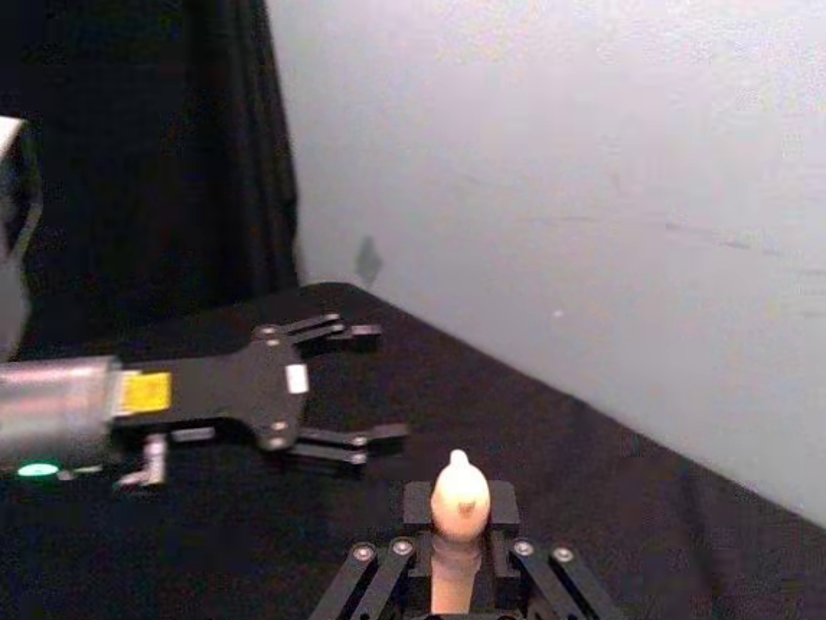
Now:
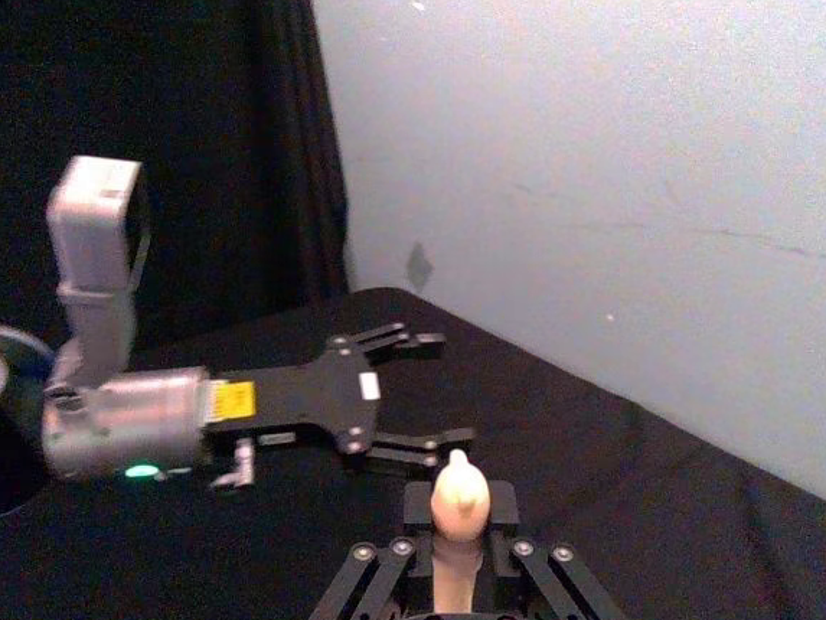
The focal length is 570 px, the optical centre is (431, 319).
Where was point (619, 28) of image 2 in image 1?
[568, 17]
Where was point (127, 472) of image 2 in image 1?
[21, 470]
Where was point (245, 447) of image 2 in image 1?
[156, 443]
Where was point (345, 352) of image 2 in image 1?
[273, 343]
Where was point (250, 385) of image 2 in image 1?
[165, 377]
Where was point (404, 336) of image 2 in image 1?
[338, 327]
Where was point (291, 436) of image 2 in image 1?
[210, 431]
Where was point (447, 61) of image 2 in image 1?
[398, 49]
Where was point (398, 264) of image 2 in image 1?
[349, 259]
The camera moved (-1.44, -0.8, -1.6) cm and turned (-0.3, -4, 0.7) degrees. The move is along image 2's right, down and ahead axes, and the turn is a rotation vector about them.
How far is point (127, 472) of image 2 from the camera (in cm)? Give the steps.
Match in image 1: (21, 470)
Lens distortion: small
Without the rotation = (21, 470) rotated by (0.3, 4, -0.7) degrees = (81, 465)
Disparity in x = 81 - 127 = -46 px
Pixels from centre = 81 - 431 = -350 px
Depth = (focal length * move right - pixels from centre * move ahead) / disparity = (570 * (-1.44) - (-350) * (-1.6)) / (-46) = (-820.8 - 560) / (-46) = -1380.8 / (-46) = 30.0 cm
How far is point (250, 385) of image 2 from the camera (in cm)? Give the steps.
Match in image 1: (165, 377)
Lens distortion: small
Without the rotation = (165, 377) rotated by (0.3, 4, -0.7) degrees = (213, 375)
Disparity in x = 213 - 250 = -37 px
Pixels from centre = 213 - 431 = -218 px
Depth = (focal length * move right - pixels from centre * move ahead) / disparity = (570 * (-1.44) - (-218) * (-1.6)) / (-37) = (-820.8 - 348.8) / (-37) = -1169.6 / (-37) = 31.6 cm
